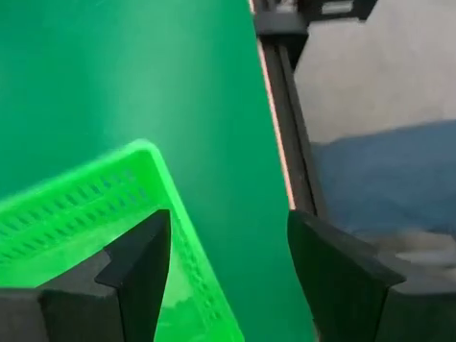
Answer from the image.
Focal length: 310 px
To line the gripper up with the green basket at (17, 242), it needs to move 12 cm to the left.
